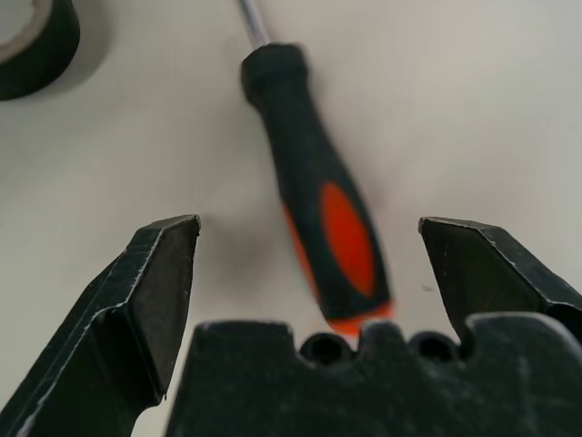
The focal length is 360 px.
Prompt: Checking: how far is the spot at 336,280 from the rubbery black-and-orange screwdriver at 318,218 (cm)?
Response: My estimate is 1.8 cm.

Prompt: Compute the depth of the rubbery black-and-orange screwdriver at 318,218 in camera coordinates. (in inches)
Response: Roughly 4.0 in.

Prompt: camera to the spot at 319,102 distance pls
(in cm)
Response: 12.0 cm or so.

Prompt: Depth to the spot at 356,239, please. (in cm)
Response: About 10.2 cm from the camera.

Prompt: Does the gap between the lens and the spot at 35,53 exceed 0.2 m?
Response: No

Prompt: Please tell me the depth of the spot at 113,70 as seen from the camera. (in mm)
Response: I'd say 116 mm.

